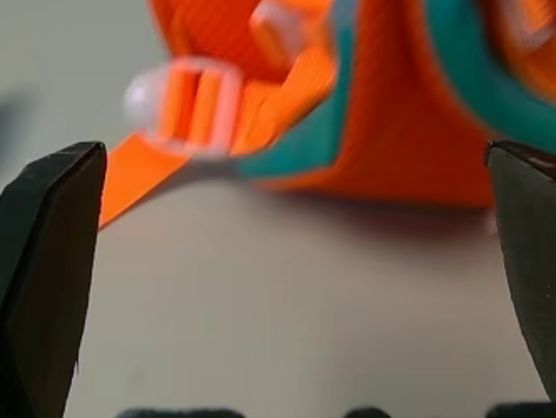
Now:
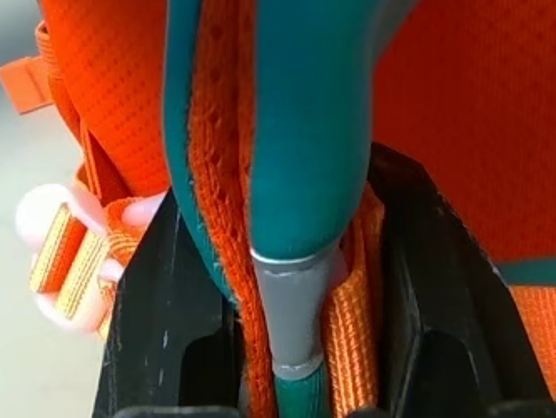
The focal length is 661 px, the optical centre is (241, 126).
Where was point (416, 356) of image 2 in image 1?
on the gripper
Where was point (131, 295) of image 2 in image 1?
on the gripper
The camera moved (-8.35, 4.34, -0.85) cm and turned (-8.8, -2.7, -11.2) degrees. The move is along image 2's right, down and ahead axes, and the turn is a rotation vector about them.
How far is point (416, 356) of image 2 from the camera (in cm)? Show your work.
Match in image 1: it moves with the camera, so can't triangulate
Estimated depth ≈ 7.4 cm
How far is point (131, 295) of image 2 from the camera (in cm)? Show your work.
Match in image 1: it moves with the camera, so can't triangulate
Estimated depth ≈ 8.2 cm
